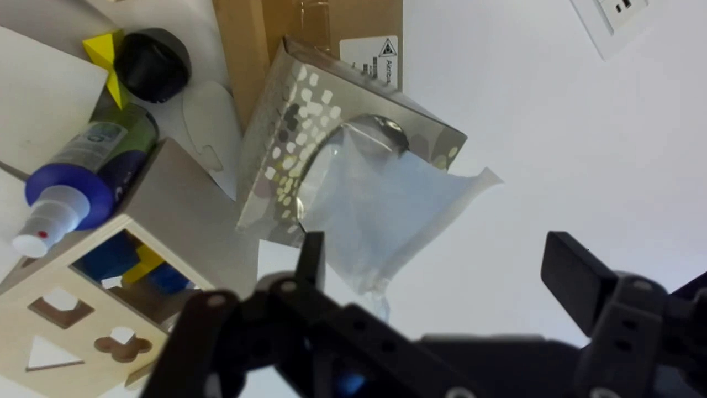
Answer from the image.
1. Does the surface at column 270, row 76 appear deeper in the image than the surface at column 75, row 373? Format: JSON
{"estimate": false}
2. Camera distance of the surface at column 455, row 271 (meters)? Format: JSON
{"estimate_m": 0.567}
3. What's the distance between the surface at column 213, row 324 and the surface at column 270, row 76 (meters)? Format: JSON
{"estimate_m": 0.233}
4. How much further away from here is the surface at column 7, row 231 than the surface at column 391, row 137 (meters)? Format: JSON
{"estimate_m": 0.124}
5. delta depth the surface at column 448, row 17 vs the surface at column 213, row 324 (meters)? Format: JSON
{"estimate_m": 0.294}
